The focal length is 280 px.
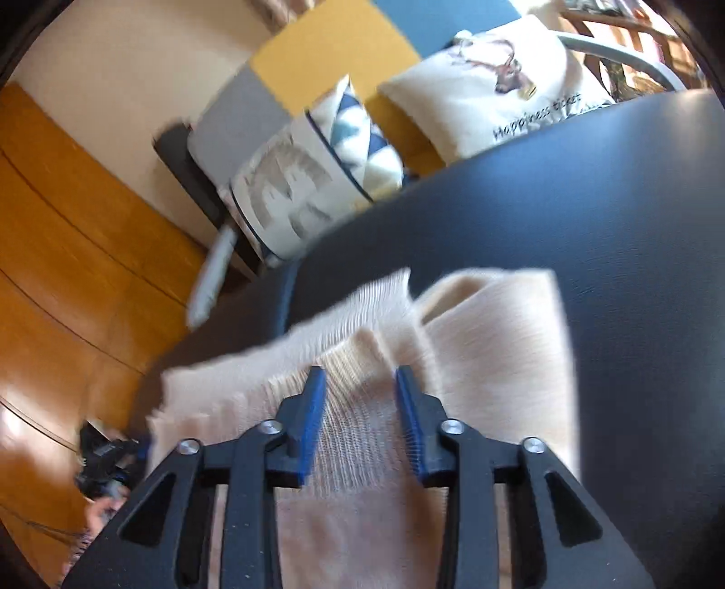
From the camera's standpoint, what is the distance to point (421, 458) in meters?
0.07

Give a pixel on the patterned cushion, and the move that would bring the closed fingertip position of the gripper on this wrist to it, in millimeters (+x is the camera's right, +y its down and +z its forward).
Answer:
(294, 190), offset (-157, -318, 520)

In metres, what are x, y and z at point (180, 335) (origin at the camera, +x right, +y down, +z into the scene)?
(-0.784, 0.143, 1.057)

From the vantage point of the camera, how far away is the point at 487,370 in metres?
0.10

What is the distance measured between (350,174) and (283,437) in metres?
0.63

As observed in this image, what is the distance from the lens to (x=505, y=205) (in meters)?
0.17

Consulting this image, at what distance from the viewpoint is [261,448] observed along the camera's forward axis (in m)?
0.06

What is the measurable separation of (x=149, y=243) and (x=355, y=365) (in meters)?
1.37

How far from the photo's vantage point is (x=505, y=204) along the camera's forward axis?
16.5 cm

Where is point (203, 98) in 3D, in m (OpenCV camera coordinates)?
(-0.592, -0.789, 0.736)

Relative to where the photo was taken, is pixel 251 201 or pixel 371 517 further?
pixel 251 201

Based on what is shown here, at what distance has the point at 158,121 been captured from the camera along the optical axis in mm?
752

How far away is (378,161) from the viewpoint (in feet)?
1.94

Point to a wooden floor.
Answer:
(68, 272)

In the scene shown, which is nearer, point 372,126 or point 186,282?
point 372,126

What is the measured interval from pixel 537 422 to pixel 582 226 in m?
0.12

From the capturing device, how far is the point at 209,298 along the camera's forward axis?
0.67m

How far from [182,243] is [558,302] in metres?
1.53

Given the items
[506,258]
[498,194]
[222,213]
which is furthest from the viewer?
[222,213]
